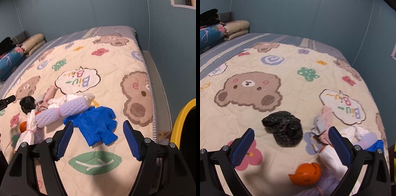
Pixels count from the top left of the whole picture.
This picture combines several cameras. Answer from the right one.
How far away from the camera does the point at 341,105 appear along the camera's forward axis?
0.982 feet

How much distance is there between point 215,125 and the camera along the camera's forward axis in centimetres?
15.7

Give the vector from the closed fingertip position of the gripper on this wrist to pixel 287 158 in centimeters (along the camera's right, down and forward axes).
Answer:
(-1.0, 8.5, 3.4)

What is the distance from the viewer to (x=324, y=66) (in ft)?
1.52

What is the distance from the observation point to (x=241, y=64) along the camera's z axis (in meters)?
0.36

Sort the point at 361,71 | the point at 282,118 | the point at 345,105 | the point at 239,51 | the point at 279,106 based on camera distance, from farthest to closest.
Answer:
the point at 361,71 > the point at 239,51 > the point at 345,105 > the point at 279,106 > the point at 282,118

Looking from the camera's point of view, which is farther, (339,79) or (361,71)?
(361,71)

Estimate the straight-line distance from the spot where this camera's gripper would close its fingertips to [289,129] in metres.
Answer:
0.05

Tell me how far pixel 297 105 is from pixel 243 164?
20.9cm

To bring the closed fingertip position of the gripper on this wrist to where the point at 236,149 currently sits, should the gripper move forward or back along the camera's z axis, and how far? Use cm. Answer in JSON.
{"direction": "back", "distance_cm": 7.0}

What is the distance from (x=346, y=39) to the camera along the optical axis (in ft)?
3.88

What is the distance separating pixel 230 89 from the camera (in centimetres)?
25.0

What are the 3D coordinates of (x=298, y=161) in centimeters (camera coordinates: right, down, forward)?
(0.2, 13.2, 16.1)

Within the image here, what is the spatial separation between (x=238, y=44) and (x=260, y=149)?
1061mm

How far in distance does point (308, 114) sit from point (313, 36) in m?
1.53

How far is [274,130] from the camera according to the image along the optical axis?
0.562 feet

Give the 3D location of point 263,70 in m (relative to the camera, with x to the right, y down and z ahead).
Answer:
(-0.142, -0.114, 0.351)

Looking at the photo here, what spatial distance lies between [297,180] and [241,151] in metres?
0.12

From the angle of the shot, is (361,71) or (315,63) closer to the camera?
(315,63)

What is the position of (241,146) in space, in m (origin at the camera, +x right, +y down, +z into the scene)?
(-0.053, 0.046, 0.068)

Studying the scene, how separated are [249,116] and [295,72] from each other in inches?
9.98

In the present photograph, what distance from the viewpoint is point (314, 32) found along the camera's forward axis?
125.3 cm

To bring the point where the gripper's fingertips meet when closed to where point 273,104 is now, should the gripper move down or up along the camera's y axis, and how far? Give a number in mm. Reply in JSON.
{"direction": "up", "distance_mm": 24}

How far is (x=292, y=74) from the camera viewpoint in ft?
1.20

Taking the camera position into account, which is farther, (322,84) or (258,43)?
(258,43)

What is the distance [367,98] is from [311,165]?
41.5 cm

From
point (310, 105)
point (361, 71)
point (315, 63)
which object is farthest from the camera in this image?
point (361, 71)
